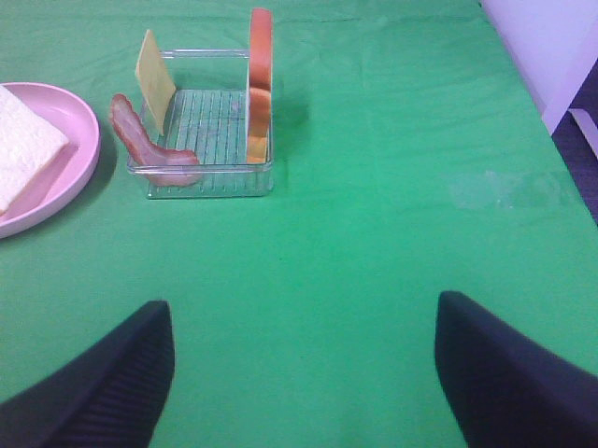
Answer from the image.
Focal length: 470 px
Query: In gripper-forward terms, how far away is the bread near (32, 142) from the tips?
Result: 35.6 centimetres
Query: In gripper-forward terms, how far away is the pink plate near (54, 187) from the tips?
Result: 33.2 centimetres
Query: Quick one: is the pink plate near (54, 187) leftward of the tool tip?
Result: yes
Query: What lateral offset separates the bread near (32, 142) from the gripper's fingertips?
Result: left by 25.2 centimetres
